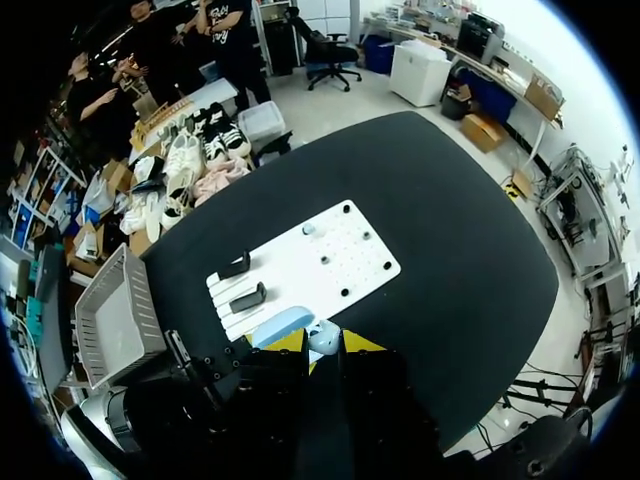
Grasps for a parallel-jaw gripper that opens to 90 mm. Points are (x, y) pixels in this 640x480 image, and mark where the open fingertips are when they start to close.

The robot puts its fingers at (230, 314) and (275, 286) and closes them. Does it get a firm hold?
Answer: Yes

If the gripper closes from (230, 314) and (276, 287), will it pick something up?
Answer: Yes

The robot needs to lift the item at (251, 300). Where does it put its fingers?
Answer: [[247, 290], [258, 313]]

